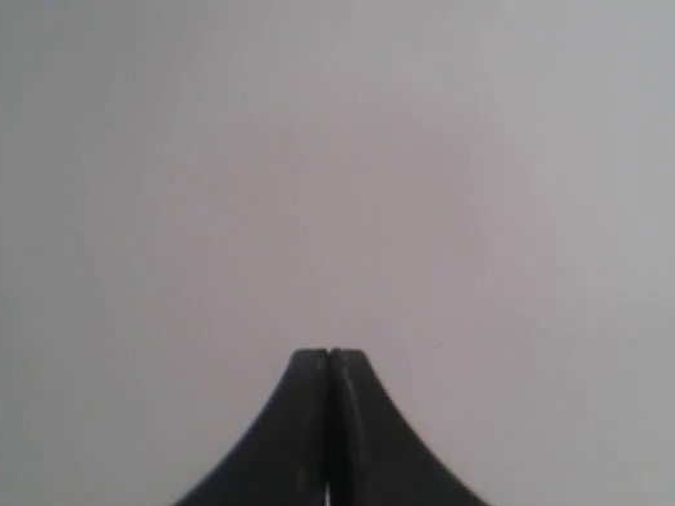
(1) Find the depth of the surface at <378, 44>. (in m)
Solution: 0.690 metres
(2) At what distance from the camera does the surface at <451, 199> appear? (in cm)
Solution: 69.6 centimetres
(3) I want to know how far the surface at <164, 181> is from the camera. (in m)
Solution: 0.683 metres
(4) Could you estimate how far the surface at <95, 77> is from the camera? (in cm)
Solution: 67.7 centimetres
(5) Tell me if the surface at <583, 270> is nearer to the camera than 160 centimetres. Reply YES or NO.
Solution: YES
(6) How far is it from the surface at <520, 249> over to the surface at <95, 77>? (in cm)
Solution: 50.0 centimetres
